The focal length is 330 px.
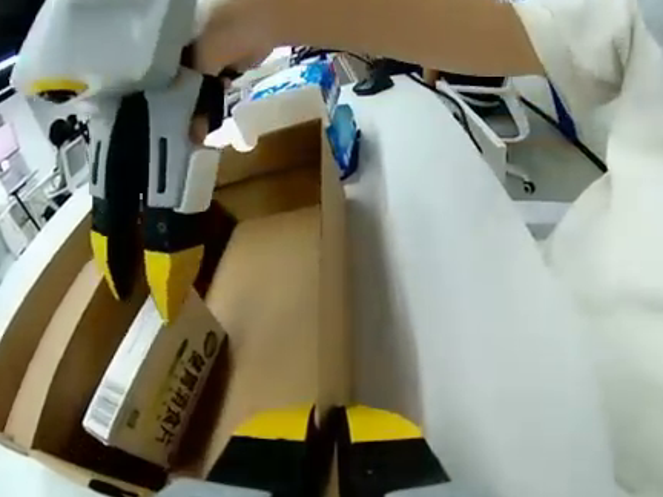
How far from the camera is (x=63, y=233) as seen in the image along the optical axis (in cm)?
59.1

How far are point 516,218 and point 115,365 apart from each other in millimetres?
329

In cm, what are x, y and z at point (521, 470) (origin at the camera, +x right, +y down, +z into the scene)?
(10.3, 11.5, 11.9)

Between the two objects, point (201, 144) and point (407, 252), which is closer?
point (201, 144)

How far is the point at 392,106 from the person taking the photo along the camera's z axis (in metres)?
0.533

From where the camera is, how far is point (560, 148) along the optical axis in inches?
64.77

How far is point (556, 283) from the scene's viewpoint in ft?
0.651

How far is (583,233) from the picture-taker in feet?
0.703

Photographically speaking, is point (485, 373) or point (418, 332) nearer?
point (485, 373)

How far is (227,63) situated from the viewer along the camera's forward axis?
14.4 centimetres

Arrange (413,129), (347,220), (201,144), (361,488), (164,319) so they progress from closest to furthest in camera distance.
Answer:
(361,488) < (201,144) < (164,319) < (347,220) < (413,129)

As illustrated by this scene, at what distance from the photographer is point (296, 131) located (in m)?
0.277

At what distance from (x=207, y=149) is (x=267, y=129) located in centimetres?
19.7

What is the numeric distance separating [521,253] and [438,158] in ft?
0.577

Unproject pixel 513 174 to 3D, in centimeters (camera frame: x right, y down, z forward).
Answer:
(97.9, -41.0, 150.7)

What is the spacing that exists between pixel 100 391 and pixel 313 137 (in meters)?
0.261

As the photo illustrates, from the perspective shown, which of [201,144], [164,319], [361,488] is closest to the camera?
[361,488]

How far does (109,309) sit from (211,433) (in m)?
0.107

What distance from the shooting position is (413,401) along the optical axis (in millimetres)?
170

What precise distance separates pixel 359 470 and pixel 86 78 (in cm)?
16.7

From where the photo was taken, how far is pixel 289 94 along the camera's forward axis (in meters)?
0.291

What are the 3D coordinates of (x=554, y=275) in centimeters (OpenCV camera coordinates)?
(17.3, 1.8, 20.5)
